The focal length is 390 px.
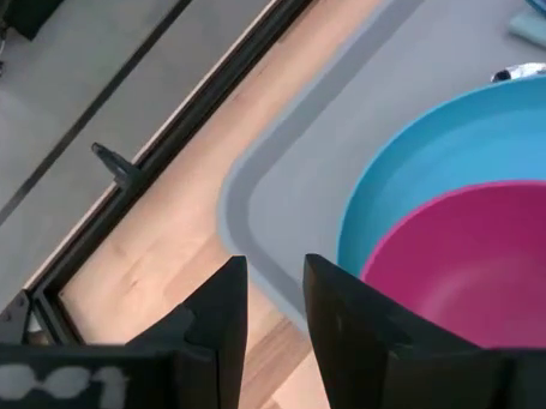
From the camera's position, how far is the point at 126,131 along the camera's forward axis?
5.682 feet

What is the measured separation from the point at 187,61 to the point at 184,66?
2.9cm

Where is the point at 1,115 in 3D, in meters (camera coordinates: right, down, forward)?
(-1.601, -0.525, 2.159)

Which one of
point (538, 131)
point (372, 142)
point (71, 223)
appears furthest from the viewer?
point (71, 223)

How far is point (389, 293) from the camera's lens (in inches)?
8.77

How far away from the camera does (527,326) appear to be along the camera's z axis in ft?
0.71

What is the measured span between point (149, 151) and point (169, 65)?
1549mm

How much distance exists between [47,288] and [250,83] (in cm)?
29.6

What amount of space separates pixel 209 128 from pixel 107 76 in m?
1.81

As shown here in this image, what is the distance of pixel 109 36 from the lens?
202.5cm

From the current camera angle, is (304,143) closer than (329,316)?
No

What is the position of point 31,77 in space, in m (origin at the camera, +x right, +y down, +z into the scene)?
(-1.423, -0.751, 2.172)

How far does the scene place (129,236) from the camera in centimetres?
38.4

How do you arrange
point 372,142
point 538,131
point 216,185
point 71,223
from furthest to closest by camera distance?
point 71,223, point 216,185, point 372,142, point 538,131

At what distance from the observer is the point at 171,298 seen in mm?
343

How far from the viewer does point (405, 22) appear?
0.35 m

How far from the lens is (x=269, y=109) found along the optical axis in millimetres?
377

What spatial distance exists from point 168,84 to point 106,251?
150.4 cm

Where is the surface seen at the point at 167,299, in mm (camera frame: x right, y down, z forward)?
(-96, 85, 344)

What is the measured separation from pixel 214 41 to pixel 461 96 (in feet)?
5.39

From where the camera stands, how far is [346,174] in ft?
1.07

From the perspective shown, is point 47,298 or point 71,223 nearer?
point 47,298
